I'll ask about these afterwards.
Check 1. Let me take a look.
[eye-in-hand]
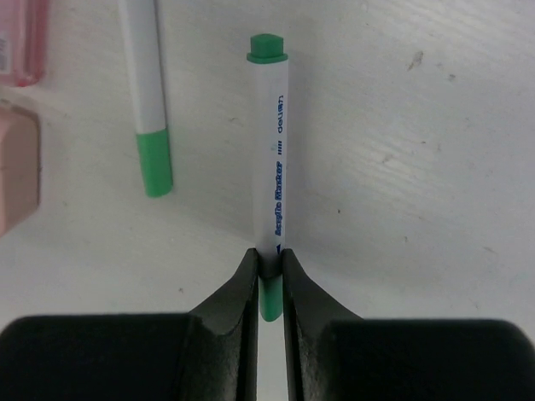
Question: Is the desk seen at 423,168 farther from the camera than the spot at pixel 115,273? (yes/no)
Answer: no

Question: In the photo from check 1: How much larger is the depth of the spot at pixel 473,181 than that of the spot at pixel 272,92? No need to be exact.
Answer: about 3cm

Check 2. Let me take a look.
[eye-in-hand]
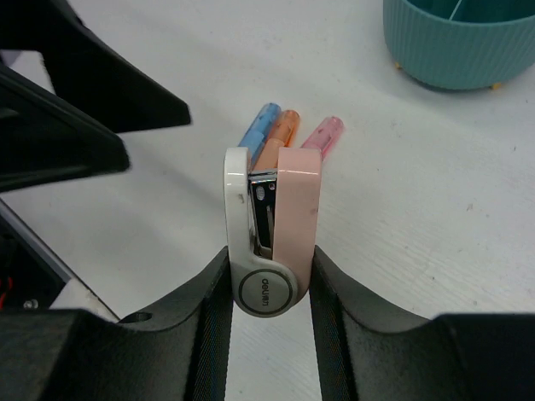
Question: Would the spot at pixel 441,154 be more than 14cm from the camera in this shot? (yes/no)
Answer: yes

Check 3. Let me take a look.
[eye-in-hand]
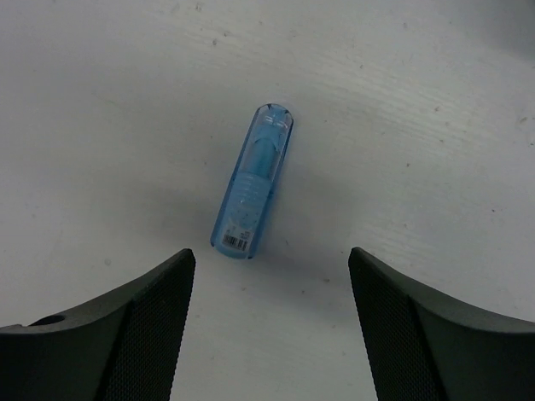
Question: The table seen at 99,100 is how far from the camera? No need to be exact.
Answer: about 18cm

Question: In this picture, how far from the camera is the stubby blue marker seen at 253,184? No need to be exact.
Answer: about 17cm

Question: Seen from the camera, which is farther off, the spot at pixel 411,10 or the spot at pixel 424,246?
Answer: the spot at pixel 424,246

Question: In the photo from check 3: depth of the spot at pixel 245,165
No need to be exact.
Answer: about 17cm

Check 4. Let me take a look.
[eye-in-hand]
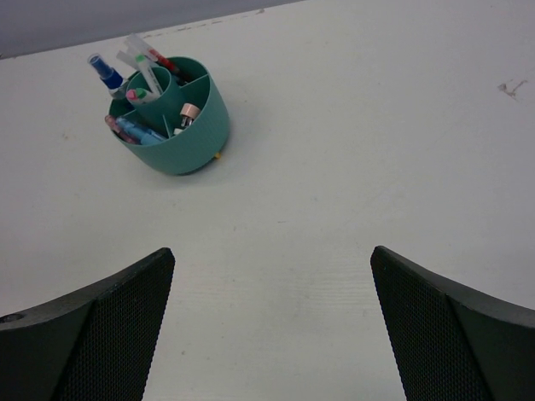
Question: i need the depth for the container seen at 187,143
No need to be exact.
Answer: about 42cm

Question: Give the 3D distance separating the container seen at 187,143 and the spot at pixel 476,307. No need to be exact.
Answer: about 39cm

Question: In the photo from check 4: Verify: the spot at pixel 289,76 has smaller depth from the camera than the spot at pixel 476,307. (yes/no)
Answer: no

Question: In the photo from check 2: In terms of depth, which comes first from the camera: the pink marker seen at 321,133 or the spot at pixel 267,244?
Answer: the spot at pixel 267,244

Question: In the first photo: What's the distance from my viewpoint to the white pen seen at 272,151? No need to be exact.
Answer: about 12cm

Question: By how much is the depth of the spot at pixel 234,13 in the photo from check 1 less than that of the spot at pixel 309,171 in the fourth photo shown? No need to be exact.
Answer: 33cm

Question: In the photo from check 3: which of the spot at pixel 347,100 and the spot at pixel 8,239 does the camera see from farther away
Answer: the spot at pixel 8,239

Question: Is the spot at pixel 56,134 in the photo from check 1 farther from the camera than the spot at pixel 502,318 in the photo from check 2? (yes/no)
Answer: yes

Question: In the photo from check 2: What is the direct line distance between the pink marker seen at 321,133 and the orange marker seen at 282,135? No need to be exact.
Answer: about 4cm

